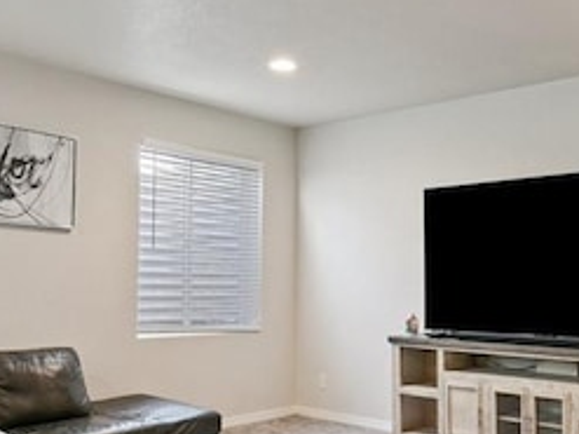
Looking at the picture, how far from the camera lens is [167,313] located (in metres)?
5.38

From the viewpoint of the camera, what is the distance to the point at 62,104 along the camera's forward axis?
4.91 metres

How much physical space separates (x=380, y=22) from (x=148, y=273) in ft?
8.65

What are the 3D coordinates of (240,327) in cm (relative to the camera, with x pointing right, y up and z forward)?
(-39, -96, 582)

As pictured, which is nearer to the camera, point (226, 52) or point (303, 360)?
point (226, 52)

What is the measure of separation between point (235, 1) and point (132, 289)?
2415mm

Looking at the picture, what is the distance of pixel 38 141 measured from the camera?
15.6 feet

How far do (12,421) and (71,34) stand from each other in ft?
7.25

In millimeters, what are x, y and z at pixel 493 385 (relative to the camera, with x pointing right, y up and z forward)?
(1369, -1130, 4300)

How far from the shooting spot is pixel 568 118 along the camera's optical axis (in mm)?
4544

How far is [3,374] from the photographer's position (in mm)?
4074

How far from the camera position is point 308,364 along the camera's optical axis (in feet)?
19.9

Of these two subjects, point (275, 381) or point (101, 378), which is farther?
point (275, 381)

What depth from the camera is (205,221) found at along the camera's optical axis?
18.6 feet

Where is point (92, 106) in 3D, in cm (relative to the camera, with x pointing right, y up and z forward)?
(-133, 74, 505)

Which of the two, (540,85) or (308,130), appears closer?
(540,85)

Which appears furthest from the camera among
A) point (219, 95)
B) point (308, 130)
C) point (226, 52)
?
point (308, 130)

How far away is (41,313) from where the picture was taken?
186 inches

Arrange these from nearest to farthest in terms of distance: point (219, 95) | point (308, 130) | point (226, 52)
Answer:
point (226, 52) < point (219, 95) < point (308, 130)

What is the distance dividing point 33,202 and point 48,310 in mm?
715

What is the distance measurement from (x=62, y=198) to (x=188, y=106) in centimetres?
129

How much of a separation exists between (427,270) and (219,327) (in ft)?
5.98

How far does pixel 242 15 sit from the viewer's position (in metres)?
3.78
